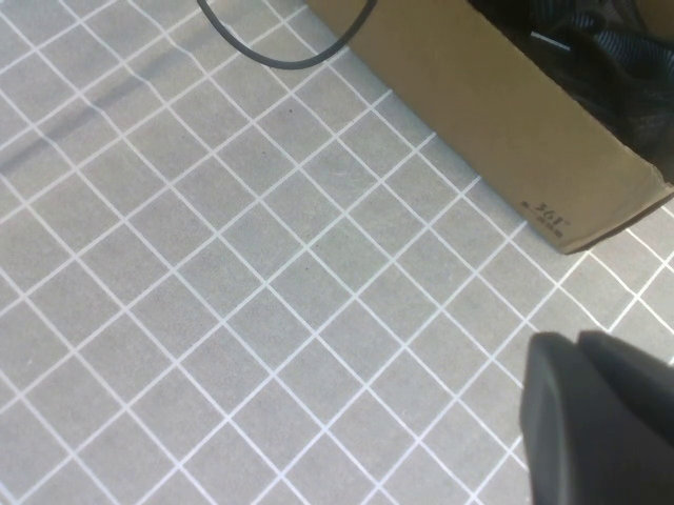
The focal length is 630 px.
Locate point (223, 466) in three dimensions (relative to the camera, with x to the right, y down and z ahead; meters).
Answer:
(-0.063, 0.127, 0.389)

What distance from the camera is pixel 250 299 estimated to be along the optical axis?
0.42 metres

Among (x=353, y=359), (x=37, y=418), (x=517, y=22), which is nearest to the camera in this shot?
(x=37, y=418)

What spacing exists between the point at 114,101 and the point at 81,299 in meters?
0.14

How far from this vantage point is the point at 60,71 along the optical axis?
454 millimetres

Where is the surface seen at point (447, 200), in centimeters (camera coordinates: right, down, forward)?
(8.9, -4.4, 47.5)

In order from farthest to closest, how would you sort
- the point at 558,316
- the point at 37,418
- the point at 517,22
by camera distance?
the point at 517,22
the point at 558,316
the point at 37,418

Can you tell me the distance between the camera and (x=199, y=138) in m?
0.46

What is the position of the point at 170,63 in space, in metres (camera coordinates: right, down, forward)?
(-0.116, -0.144, 0.469)

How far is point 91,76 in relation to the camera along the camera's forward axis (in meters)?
0.46

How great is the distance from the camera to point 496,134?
1.420 ft

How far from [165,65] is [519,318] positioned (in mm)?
315

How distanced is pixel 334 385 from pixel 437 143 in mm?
204

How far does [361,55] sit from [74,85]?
0.21m

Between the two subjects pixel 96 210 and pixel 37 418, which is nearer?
pixel 37 418

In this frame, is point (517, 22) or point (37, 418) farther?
point (517, 22)

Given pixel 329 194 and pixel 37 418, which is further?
pixel 329 194

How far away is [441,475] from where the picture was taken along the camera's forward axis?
1.342 ft

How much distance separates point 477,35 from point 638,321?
0.24 meters

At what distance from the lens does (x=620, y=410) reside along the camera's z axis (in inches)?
3.00

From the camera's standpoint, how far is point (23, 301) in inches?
15.76

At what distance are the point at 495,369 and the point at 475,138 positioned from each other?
0.16 m

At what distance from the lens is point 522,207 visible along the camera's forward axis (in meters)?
0.47
